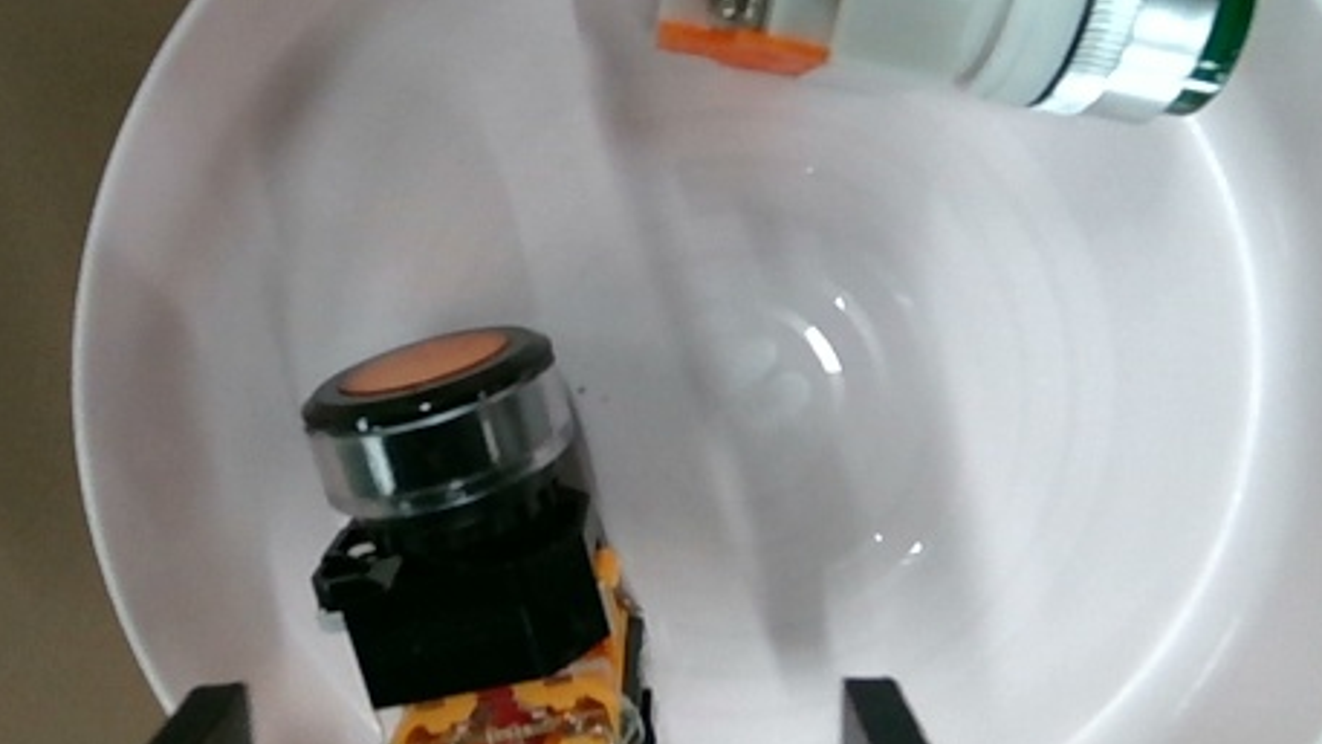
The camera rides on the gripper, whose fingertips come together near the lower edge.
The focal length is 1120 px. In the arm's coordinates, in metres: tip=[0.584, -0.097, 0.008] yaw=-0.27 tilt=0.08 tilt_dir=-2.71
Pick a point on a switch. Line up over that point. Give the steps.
Switch: at (461, 571)
Spot straight below the gripper: (546, 710)
Gap right in the image ≈ -0.009 m
Gap up in the image ≈ 0.028 m
Image right, in the arm's axes = (cos(yaw), sin(yaw)) = (cos(-0.27), sin(-0.27)) = (0.964, -0.267)
Image up, in the arm's axes = (-sin(yaw), cos(yaw)) = (0.267, 0.964)
Move = gap right × image right + gap up × image up = -0.009 × (0.964, -0.267) + 0.028 × (0.267, 0.964) = (-0.001, 0.029) m
Goal = tip + move = (0.584, -0.097) + (-0.001, 0.029) = (0.583, -0.068) m
Distance to move = √((-0.001)² + 0.029²) = 0.029 m
Lined up to begin with (within 0.02 m)? 0.029 ≥ 0.02, so no
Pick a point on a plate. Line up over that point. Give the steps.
Plate: at (993, 470)
Spot straight below the gripper: (546, 710)
Gap right in the image ≈ 0.067 m
Gap up in the image ≈ 0.033 m
Image right, in the arm's axes = (cos(yaw), sin(yaw)) = (cos(-0.27), sin(-0.27)) = (0.964, -0.267)
Image up, in the arm's axes = (-sin(yaw), cos(yaw)) = (0.267, 0.964)
Move = gap right × image right + gap up × image up = 0.067 × (0.964, -0.267) + 0.033 × (0.267, 0.964) = (0.073, 0.014) m
Goal = tip + move = (0.584, -0.097) + (0.073, 0.014) = (0.657, -0.083) m
Distance to move = √(0.073² + 0.014²) = 0.074 m
Lined up to begin with (within 0.02 m)? 0.074 ≥ 0.02, so no
